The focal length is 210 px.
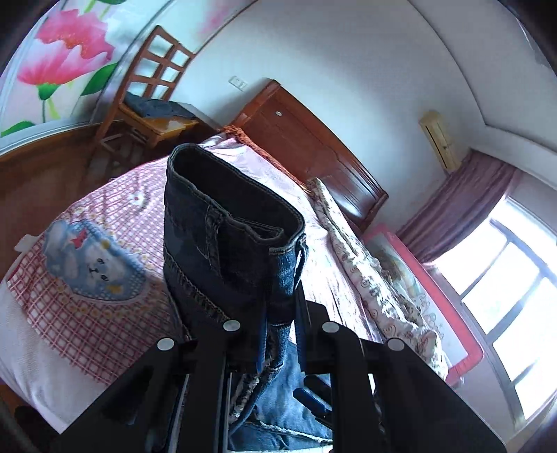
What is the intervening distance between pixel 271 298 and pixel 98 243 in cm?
26.7

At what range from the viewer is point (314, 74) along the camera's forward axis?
147.1cm

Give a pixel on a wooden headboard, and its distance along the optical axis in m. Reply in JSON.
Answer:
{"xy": [313, 146], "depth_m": 1.743}

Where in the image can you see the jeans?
[230,240]

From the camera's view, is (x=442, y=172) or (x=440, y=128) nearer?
(x=440, y=128)

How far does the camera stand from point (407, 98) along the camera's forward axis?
157.5 centimetres

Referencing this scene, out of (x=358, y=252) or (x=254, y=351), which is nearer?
(x=254, y=351)

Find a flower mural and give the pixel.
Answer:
[66,52]

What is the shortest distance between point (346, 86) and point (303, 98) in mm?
435

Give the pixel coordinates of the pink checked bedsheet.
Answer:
(87, 307)

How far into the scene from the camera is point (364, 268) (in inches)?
41.27

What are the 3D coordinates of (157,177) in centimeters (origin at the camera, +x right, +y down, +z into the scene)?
(-28.1, -13.4, 42.9)

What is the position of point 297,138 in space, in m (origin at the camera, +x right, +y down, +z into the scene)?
(0.156, -0.811, 1.686)

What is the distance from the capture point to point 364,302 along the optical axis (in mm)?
853

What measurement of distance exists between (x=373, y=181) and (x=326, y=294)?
1.707 metres

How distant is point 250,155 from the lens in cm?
121.3

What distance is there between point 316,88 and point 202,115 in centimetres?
99.8

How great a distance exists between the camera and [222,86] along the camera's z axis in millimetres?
1456

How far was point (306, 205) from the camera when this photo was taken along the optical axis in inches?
52.73

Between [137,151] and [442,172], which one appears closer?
[137,151]

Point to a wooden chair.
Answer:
[153,94]

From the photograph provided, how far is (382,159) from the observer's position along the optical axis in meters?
1.898
